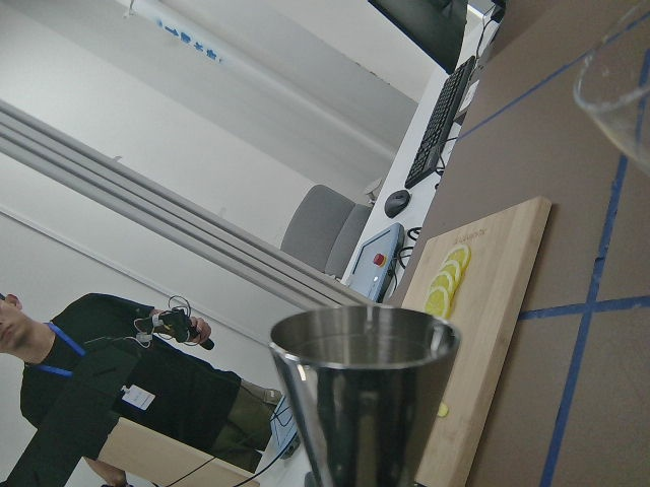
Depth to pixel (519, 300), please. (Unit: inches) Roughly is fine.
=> 19 in
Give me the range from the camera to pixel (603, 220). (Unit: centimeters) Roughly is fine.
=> 44 cm
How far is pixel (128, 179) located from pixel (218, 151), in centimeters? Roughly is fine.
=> 220 cm
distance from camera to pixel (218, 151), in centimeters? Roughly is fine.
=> 279 cm
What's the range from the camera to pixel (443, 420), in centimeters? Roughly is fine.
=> 47 cm
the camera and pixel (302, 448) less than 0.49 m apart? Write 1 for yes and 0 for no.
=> 0
